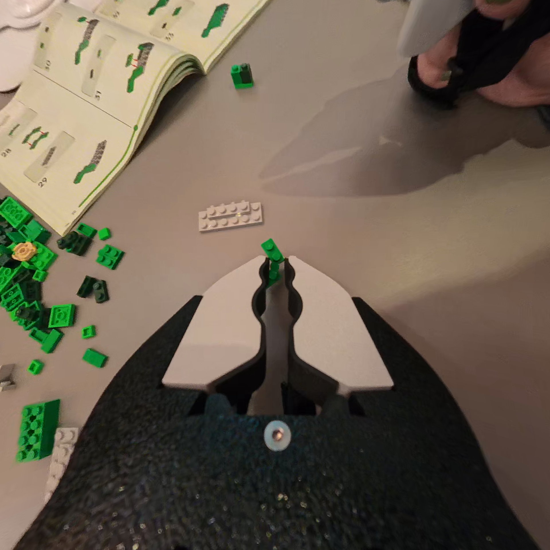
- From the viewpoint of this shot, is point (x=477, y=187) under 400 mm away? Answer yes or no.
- yes
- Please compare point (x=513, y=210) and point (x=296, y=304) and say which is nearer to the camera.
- point (x=296, y=304)
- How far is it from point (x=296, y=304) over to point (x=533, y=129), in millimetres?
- 207 mm
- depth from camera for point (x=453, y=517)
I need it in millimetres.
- 40 mm
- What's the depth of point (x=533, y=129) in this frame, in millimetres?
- 156 mm
